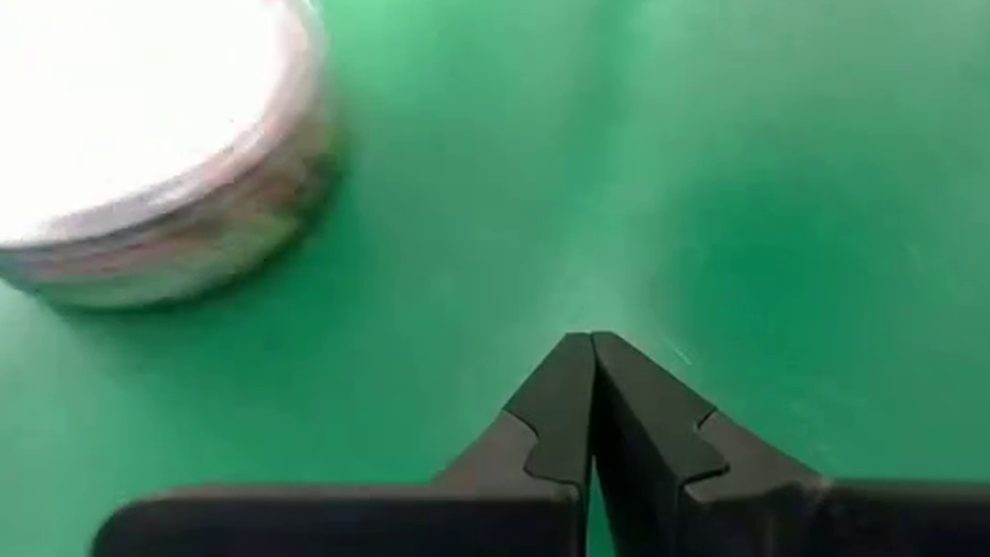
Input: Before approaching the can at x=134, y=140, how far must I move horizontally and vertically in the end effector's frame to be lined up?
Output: The in-plane displacement from the gripper axis to the can at x=134, y=140 amounts to 0.083 m to the left and 0.038 m up.
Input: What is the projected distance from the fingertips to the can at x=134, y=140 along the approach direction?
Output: Roughly 0.013 m ahead of the tips.
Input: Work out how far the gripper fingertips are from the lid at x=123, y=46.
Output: Looks like 0.112 m.
